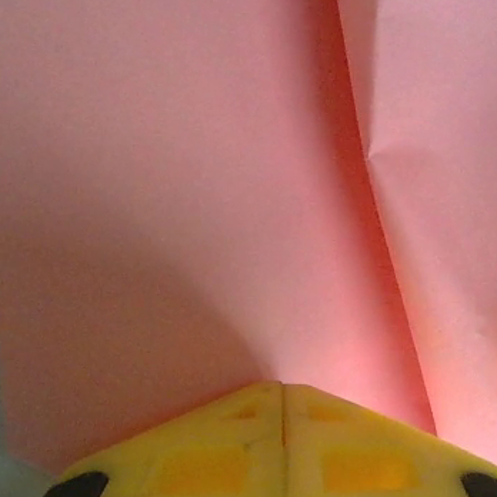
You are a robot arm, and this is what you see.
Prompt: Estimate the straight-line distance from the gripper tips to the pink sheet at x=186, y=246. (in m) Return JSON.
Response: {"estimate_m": 0.033}

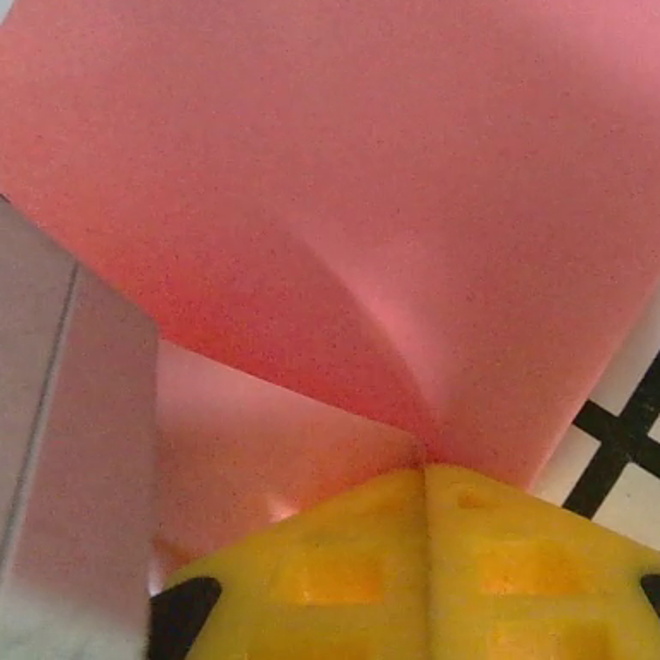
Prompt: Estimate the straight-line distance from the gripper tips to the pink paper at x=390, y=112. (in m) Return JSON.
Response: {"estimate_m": 0.054}

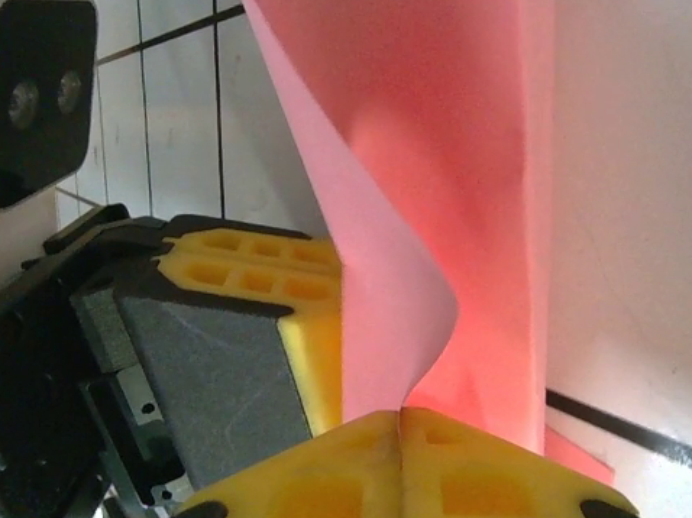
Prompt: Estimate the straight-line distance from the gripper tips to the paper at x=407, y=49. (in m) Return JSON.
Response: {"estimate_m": 0.078}

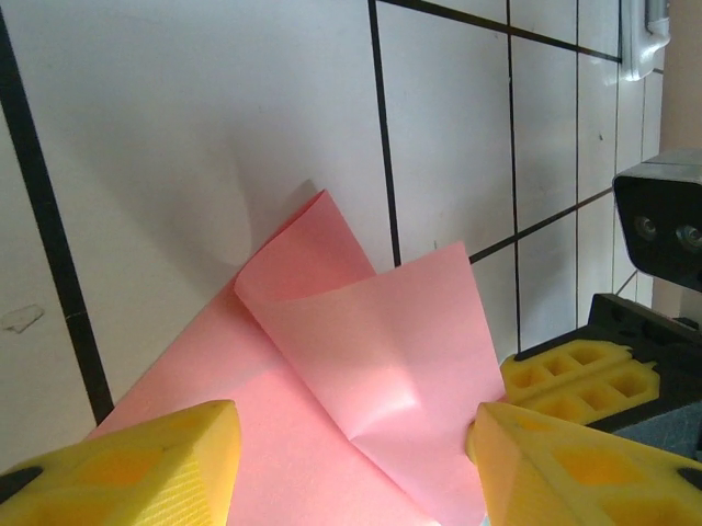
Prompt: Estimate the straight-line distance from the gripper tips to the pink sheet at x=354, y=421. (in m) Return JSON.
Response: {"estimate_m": 0.041}

